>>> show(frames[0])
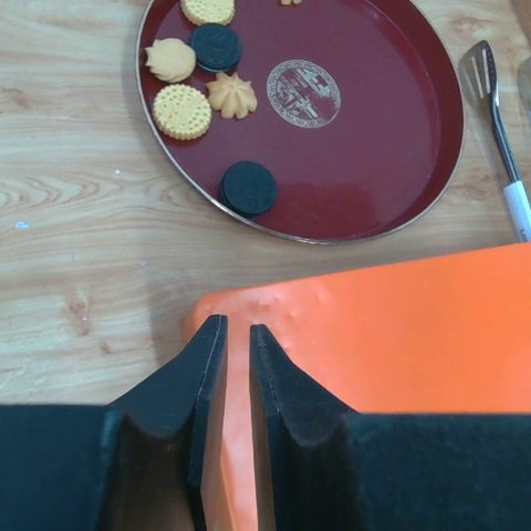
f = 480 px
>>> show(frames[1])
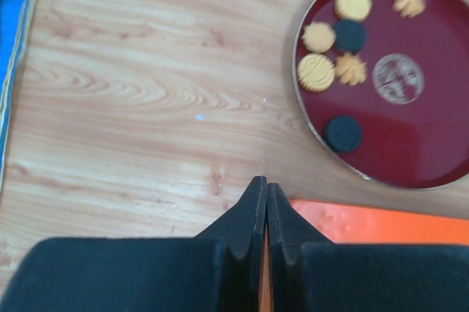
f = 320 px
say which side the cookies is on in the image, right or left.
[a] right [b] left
a
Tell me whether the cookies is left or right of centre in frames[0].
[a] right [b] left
b
